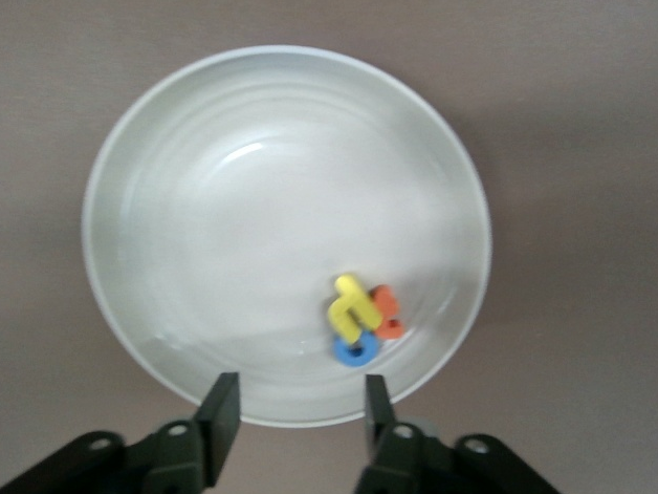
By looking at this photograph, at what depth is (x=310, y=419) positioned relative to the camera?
0.23 metres

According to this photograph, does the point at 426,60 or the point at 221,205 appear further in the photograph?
the point at 221,205

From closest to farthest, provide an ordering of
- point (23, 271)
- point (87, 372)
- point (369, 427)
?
1. point (369, 427)
2. point (23, 271)
3. point (87, 372)

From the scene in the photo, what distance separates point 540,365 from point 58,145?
296 mm

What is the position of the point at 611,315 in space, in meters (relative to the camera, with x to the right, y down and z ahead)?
(0.161, 0.039, 0.229)

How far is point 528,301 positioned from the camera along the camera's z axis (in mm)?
228

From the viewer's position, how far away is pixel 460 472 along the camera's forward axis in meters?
0.10

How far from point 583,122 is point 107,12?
0.23m

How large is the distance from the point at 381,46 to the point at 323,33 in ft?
0.09

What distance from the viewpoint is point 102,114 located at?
20.3 centimetres

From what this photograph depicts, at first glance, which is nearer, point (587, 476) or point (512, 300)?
point (512, 300)

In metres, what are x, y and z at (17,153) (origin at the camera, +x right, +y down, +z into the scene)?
(-0.163, -0.049, 0.211)

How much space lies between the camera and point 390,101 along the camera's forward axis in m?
0.18

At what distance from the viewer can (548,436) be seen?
0.26 metres

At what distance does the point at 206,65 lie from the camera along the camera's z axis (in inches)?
6.71

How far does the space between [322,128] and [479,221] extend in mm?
87

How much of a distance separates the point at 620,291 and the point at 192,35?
0.26 meters

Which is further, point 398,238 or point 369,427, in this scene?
point 398,238

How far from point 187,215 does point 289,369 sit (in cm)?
10.6

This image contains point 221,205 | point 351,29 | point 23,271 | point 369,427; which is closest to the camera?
point 369,427

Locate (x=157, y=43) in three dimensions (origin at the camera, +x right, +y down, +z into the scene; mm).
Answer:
(-81, -96, 191)

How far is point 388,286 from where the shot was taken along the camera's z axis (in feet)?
0.73

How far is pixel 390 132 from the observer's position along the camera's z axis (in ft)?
0.63
